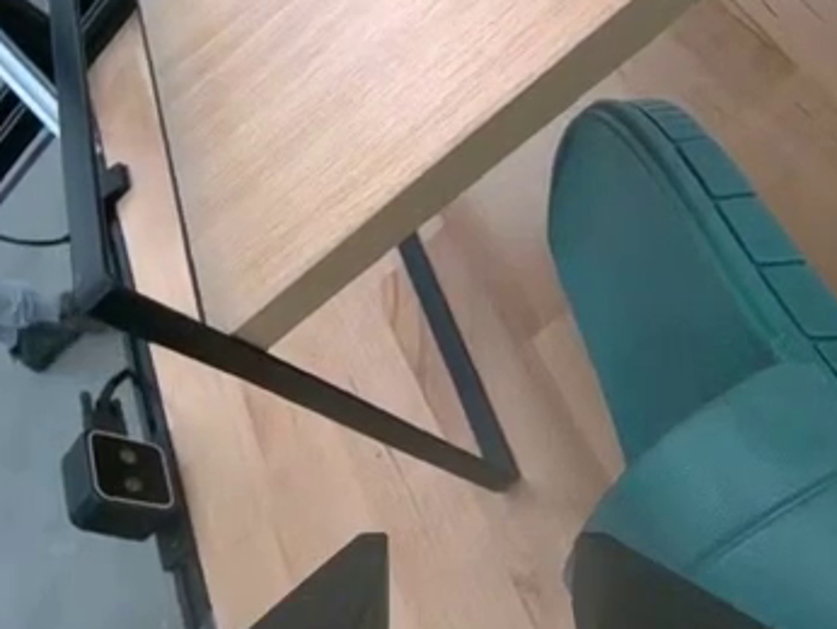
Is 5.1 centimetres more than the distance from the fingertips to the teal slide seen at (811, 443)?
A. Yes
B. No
B
